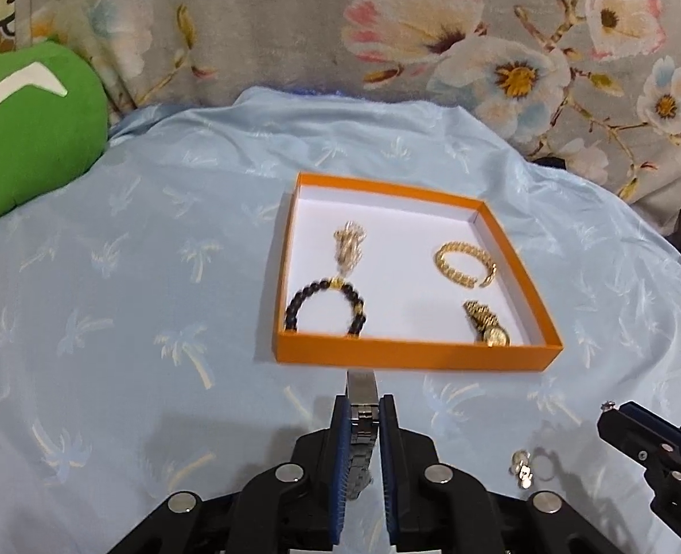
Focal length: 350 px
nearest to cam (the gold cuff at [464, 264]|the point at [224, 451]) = The point at [224, 451].
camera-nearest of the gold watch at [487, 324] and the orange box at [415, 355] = The orange box.
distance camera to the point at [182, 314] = 23 cm.
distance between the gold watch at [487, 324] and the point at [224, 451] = 20 cm.
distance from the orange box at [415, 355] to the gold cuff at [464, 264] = 14 cm.
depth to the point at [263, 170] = 40 cm.
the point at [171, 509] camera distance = 6 cm.
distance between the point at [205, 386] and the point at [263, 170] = 28 cm.
